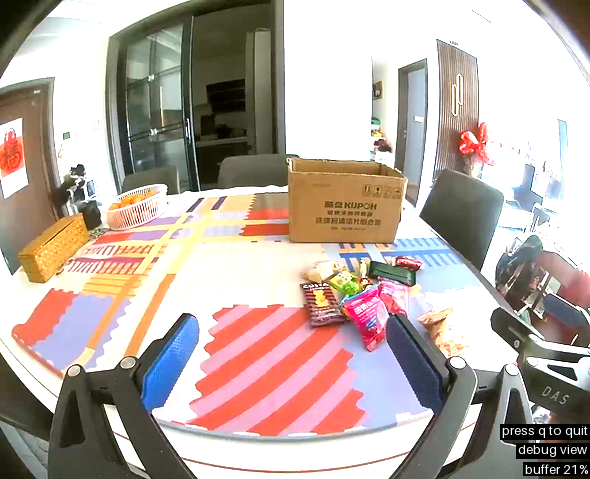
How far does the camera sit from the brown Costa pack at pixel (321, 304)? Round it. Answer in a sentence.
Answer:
The z-distance from the camera to the brown Costa pack at pixel (321, 304) is 31 cm.
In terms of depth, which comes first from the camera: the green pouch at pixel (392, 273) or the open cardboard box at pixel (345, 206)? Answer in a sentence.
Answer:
Of the green pouch at pixel (392, 273) and the open cardboard box at pixel (345, 206), the shallower in depth is the green pouch.
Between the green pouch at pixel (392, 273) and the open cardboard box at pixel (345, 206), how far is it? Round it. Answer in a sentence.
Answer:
The 3D distance between the open cardboard box at pixel (345, 206) and the green pouch at pixel (392, 273) comes to 15 cm.
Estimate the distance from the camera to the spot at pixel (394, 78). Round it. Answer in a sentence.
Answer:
The spot at pixel (394, 78) is at a depth of 264 cm.
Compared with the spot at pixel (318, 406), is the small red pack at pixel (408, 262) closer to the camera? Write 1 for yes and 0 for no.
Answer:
0
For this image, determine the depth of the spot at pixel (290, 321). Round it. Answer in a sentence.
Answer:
From the lens, the spot at pixel (290, 321) is about 30 cm away.
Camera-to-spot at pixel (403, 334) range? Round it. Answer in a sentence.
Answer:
The estimated depth of the spot at pixel (403, 334) from the camera is 9 cm.
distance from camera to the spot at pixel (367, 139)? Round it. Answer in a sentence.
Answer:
The distance from the camera to the spot at pixel (367, 139) is 142 cm.
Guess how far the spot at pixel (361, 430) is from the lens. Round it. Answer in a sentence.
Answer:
The spot at pixel (361, 430) appears at a camera distance of 16 cm.
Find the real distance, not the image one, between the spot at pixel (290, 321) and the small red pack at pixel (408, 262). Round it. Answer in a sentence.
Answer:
Taking depth into account, the spot at pixel (290, 321) and the small red pack at pixel (408, 262) are 24 cm apart.
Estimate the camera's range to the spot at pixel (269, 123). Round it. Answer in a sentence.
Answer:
Seen from the camera, the spot at pixel (269, 123) lies at a depth of 148 cm.
